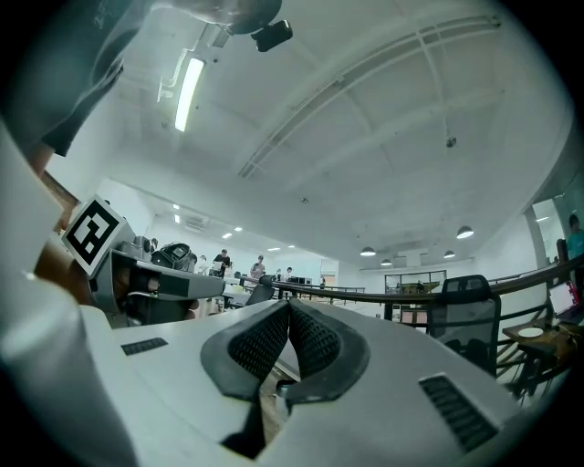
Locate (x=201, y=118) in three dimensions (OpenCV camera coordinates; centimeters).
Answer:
(-172.4, -217.5, 191.6)

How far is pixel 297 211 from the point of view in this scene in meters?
4.38

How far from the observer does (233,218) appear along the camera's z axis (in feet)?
10.74

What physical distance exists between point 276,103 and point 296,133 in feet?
2.52

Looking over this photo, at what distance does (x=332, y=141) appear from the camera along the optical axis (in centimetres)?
243.1

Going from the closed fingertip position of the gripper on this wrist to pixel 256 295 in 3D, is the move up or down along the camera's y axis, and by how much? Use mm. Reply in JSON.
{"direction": "down", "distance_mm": 910}

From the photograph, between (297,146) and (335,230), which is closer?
(297,146)

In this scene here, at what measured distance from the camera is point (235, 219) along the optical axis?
130.77 inches

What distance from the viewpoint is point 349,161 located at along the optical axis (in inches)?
110.33

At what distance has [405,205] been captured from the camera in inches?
138.79

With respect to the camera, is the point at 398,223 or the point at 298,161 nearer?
the point at 298,161

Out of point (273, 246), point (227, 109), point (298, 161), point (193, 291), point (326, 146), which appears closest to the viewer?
point (193, 291)

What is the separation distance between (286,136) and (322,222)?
3343 mm

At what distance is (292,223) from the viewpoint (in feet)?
14.07

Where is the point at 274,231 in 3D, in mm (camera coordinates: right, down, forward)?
(-476, 19, 3962)

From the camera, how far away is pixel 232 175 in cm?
328.9

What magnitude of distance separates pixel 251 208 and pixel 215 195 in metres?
0.97

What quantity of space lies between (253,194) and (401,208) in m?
4.62

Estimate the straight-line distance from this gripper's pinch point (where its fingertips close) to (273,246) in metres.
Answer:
6.16

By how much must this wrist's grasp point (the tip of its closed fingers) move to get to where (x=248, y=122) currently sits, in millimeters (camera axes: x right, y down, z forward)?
(-753, -2016, 1950)

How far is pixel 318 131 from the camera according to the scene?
2285mm

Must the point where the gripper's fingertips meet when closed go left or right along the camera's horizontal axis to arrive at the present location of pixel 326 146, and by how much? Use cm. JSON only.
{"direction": "right", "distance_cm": 75.4}

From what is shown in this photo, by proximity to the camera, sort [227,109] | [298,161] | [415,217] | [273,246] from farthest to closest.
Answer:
[273,246], [415,217], [298,161], [227,109]

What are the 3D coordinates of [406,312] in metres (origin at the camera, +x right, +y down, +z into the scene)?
(6.046, 4.275, 5.235)

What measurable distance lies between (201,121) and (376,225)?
6129mm

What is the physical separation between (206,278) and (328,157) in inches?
130.13

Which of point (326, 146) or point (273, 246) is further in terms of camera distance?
point (273, 246)
